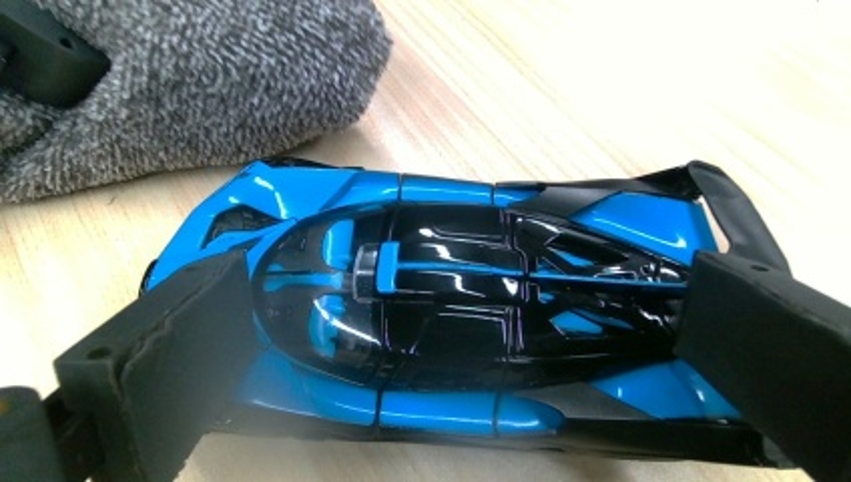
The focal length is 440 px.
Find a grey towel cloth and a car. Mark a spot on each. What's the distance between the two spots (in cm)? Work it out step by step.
Grey towel cloth: pixel (239, 75), depth ≈ 11.7 cm
Car: pixel (468, 302), depth ≈ 8.9 cm
Offset in the image plane ≈ 8.2 cm
Depth offset = 11.7 − 8.9 = 2.8 cm
Total distance = √(offset in the image plane² + depth offset²) = √(8.2² + 2.8²) = 8.7 cm
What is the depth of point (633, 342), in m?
0.090
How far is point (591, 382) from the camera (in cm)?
8.8
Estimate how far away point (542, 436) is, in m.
0.086
